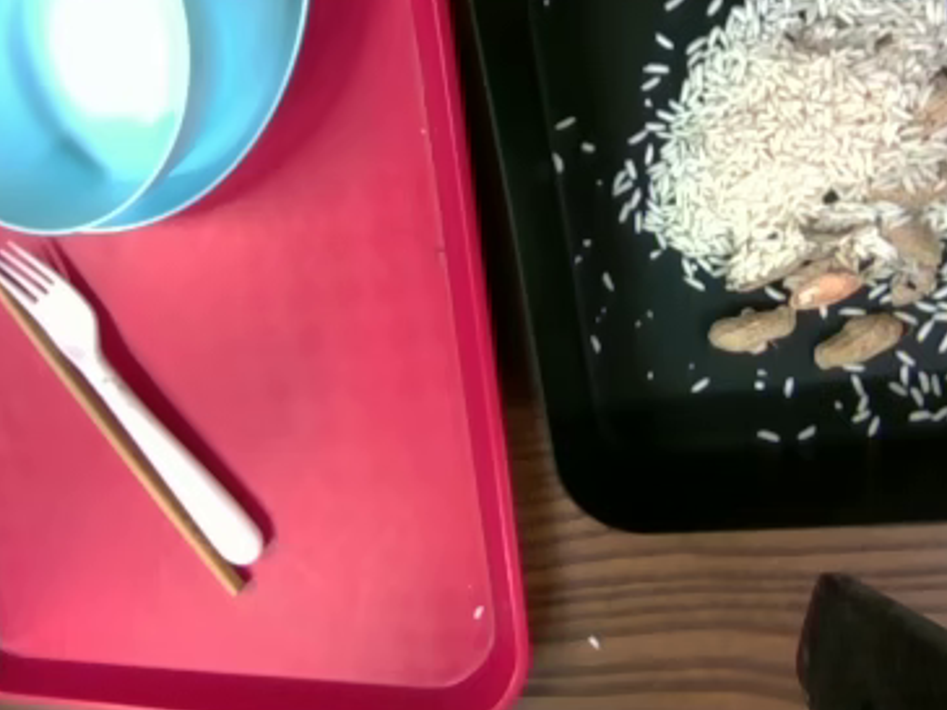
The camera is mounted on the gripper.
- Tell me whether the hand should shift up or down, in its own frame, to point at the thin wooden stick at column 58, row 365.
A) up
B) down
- B
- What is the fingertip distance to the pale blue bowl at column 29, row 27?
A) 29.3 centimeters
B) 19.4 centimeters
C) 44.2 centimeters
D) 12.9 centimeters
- A
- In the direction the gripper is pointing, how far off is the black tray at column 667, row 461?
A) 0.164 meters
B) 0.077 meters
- A
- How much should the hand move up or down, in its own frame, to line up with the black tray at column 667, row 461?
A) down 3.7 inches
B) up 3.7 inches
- A
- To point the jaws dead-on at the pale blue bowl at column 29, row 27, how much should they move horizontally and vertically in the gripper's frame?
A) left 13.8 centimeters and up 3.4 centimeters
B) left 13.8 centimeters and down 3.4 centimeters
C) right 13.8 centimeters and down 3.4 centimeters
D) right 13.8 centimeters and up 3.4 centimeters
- A
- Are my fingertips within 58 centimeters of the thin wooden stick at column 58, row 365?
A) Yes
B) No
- A
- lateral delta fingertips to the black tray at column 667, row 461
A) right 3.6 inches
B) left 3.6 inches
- A
